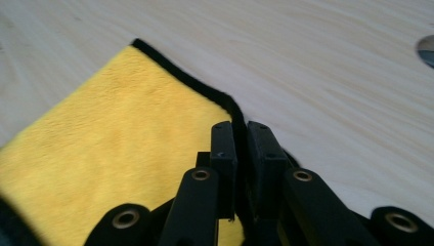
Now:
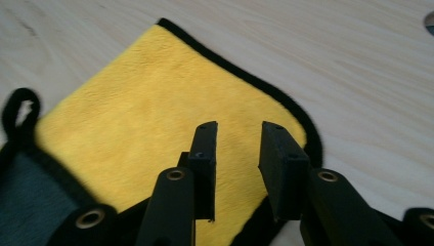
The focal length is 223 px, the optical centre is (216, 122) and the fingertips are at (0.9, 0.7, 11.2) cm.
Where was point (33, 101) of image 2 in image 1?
out of view
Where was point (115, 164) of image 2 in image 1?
[78, 210]
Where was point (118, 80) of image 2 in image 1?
[86, 107]
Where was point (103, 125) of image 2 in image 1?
[67, 161]
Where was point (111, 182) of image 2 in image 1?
[72, 233]
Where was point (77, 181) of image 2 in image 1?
[31, 233]
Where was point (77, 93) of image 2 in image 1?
[38, 123]
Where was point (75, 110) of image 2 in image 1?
[34, 142]
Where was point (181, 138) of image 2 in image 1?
[153, 179]
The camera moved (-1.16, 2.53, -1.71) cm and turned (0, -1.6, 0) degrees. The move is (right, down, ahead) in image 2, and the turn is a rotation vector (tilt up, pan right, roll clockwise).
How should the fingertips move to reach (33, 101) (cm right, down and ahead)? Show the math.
Match in image 1: out of view, so can't triangulate
Depth by eye: about 17.2 cm
Right of the camera: about -14.3 cm
Down from the camera: about -1.6 cm
From the fingertips = (right, down, depth) - fingertips = (-14.3, -1.6, 17.2) - (0.9, 0.7, 11.2) = (-15.2, -2.3, 6.0) cm
Is that point where the fingertips would close? no
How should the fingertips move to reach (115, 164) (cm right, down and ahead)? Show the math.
Match in image 1: (78, 210)
Lens distortion: small
Corrected for the turn = (78, 210) rotated by (0, 1.6, 0) degrees = (86, 209)
Parallax in y = 209 - 164 = 45 px
Pixels from centre = 209 - 122 = 87 px
Depth = (focal length * move down - pixels from centre * move ahead) / parallax = (223 * 2.53 - 87 * (-1.71)) / 45 = (564.19 - (-148.77)) / 45 = 712.96 / 45 = 15.8 cm
Right of the camera = (x - centre x) * depth / focal length = (115 - 216) * 15.8 / 223 = -7.2 cm
Down from the camera = (y - centre y) * depth / focal length = (164 - 122) * 15.8 / 223 = 3.0 cm
From the fingertips = (right, down, depth) - fingertips = (-7.2, 3.0, 15.8) - (0.9, 0.7, 11.2) = (-8.1, 2.3, 4.6) cm
Is that point where the fingertips would close? no
